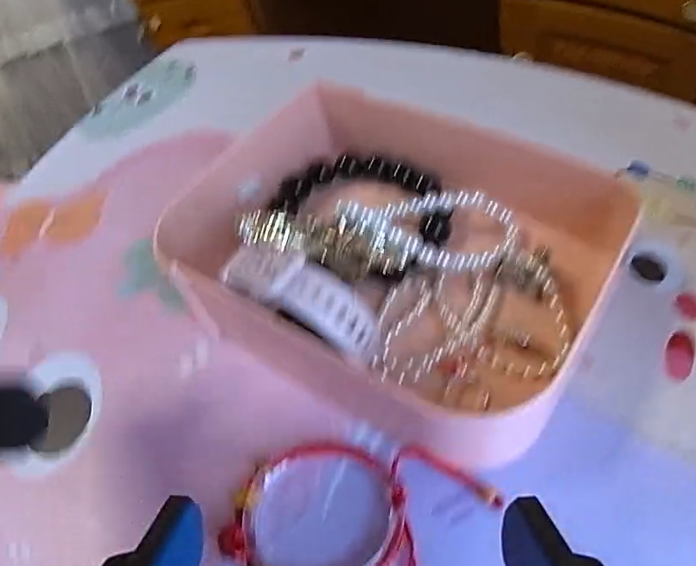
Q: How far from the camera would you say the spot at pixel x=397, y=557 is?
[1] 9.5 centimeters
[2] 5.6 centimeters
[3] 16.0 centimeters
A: [3]
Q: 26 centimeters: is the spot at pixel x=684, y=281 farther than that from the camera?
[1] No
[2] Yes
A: [1]
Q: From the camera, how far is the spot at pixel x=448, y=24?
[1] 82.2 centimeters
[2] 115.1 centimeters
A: [1]
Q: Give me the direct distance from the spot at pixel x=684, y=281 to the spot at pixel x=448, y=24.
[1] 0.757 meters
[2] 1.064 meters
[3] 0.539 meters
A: [1]
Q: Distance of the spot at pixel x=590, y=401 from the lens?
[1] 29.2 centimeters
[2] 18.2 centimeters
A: [2]
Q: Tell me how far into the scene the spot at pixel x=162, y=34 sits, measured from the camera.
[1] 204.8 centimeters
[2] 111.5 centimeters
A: [2]
